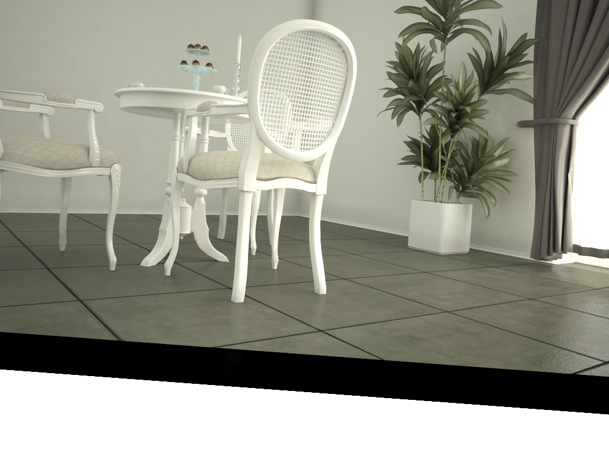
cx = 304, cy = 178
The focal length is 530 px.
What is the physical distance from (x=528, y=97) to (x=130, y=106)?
8.44 feet

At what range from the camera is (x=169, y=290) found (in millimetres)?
2057

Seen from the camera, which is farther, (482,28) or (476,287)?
(482,28)

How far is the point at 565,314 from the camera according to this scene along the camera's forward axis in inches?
83.5

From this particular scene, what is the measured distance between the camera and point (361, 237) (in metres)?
4.27

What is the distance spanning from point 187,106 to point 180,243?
120cm

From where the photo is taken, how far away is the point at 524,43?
3.44 meters

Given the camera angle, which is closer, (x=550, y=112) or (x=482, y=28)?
(x=550, y=112)

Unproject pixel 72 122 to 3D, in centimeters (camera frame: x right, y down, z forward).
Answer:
(-201, -49, 454)

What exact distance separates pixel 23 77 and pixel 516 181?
3.97m

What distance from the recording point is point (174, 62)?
5.05 meters

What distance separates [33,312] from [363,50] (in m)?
4.24

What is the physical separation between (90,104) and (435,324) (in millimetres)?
1631

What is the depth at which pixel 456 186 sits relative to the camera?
3.73m

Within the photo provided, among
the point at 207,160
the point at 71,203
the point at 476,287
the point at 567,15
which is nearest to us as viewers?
the point at 207,160

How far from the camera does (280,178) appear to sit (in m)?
2.05

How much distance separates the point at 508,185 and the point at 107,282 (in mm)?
2924

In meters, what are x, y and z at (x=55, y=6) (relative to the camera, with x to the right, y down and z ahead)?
(-2.10, -1.45, 4.42)

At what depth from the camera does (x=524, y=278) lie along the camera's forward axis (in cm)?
289

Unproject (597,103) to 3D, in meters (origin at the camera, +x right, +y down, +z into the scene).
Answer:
(1.85, -0.48, 3.30)

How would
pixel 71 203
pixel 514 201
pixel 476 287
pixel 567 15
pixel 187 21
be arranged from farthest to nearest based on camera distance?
pixel 187 21 → pixel 71 203 → pixel 514 201 → pixel 567 15 → pixel 476 287

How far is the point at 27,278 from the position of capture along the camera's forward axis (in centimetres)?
208

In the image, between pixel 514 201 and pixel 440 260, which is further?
pixel 514 201
